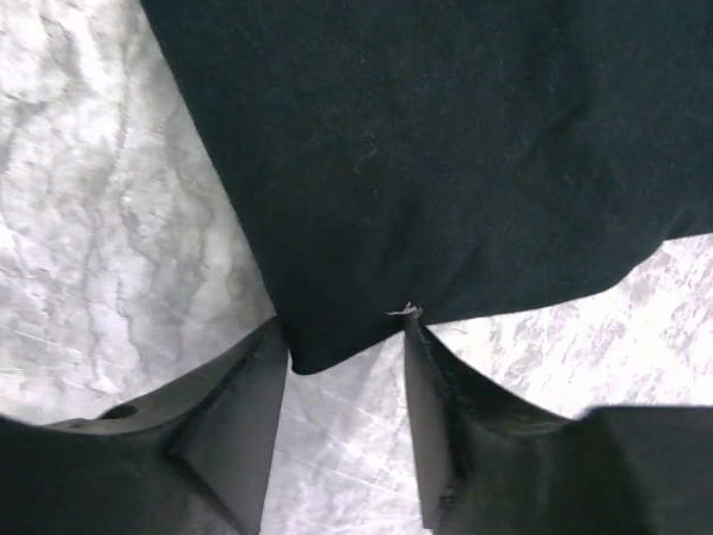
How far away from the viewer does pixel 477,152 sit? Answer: 13.6 centimeters
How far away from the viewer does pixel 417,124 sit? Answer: 12.7 centimeters
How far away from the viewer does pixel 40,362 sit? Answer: 13.4 centimeters
